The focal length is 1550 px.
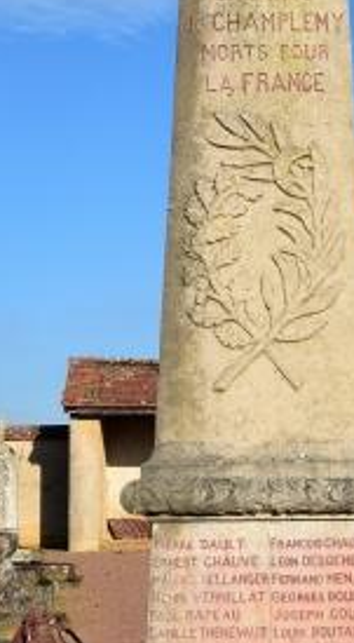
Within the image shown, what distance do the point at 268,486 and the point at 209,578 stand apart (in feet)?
1.19

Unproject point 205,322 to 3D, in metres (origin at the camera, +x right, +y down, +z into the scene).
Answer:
(0.10, 0.00, 5.33)

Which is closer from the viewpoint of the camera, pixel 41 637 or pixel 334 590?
pixel 334 590

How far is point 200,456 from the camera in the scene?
5230mm

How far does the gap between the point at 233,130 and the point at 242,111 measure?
73 mm

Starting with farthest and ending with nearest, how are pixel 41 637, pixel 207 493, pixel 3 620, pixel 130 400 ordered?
pixel 130 400 > pixel 3 620 > pixel 41 637 > pixel 207 493

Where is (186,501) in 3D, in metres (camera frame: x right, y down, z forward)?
(0.03, 0.59, 5.08)

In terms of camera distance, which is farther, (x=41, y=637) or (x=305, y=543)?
(x=41, y=637)

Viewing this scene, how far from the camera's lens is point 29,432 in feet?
109

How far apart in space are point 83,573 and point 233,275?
19.2 m

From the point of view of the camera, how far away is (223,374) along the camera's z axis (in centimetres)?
528

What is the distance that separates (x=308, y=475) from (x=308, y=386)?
1.02 ft

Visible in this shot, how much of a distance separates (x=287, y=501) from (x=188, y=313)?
746 millimetres

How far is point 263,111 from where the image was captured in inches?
211

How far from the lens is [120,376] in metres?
31.7

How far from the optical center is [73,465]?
30.1 meters

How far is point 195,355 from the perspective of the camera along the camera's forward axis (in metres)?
5.32

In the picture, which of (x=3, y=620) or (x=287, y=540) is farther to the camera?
(x=3, y=620)

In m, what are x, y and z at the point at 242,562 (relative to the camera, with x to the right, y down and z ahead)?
(0.22, 0.80, 5.12)

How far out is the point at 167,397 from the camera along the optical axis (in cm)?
534

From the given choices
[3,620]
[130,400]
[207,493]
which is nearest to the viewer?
[207,493]

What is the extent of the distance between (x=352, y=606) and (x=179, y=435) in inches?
32.2

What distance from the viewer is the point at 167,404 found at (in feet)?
17.5
